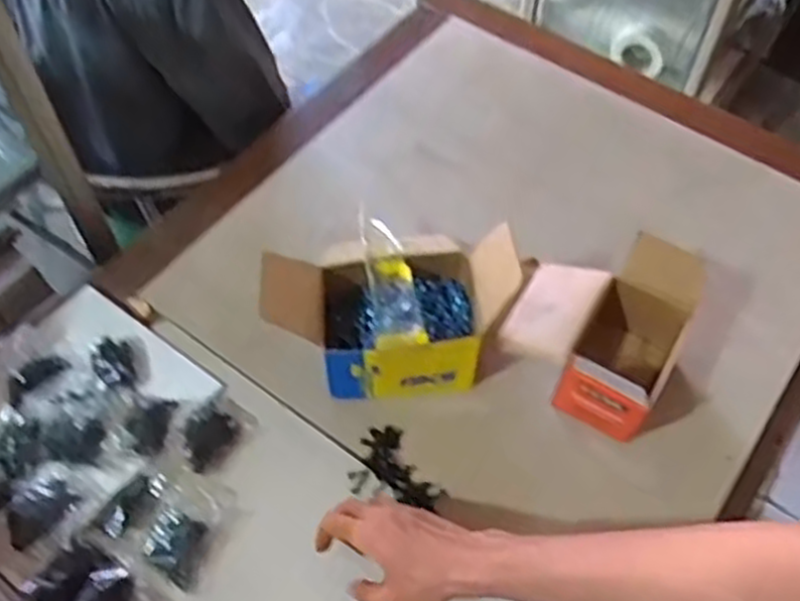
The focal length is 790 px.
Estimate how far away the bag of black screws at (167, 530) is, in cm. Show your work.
Edges: (89, 522), (198, 584)
Physical size ≈ 11.0 cm
Size in pixels = sqrt((198 - 89)^2 + (584 - 522)^2) = 125 px
Distance = focal length * physical size / size in pixels = 790 * 11.0 / 125 = 69.5 cm
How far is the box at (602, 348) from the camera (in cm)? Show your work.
Edges: (649, 233), (555, 407)
Physical size ≈ 19.2 cm
Size in pixels = sqrt((649 - 555)^2 + (407 - 233)^2) = 198 px
Distance = focal length * physical size / size in pixels = 790 * 19.2 / 198 = 76.6 cm
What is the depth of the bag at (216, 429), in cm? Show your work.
Edges: (193, 470), (251, 414)
Physical size ≈ 7.7 cm
Size in pixels = sqrt((251 - 193)^2 + (470 - 414)^2) = 81 px
Distance = focal length * physical size / size in pixels = 790 * 7.7 / 81 = 75.1 cm
